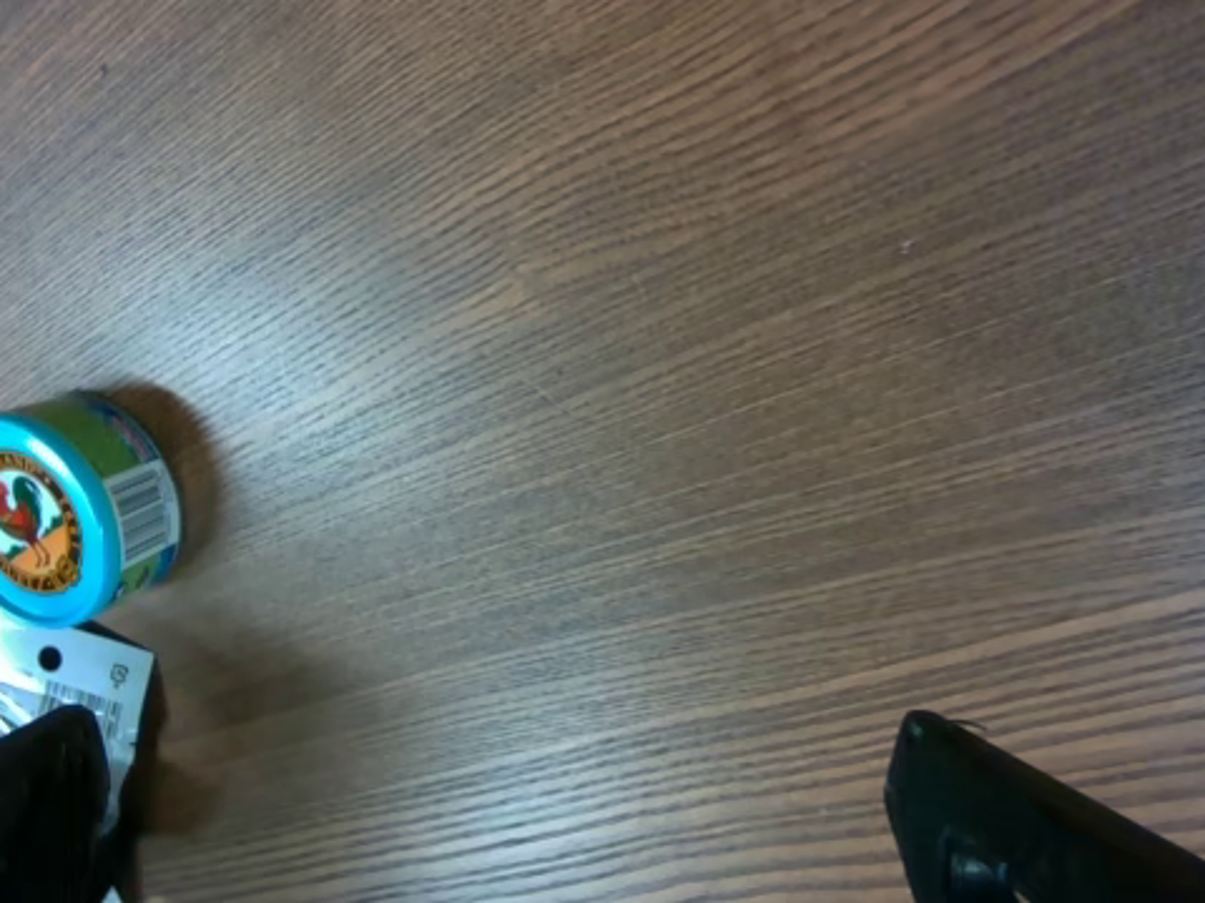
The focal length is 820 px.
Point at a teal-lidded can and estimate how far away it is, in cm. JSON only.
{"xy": [56, 487], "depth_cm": 24.6}
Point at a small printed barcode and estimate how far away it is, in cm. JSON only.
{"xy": [144, 512], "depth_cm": 25.5}
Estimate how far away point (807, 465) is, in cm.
20.0
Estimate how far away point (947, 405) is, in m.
0.186
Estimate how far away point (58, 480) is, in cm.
24.4
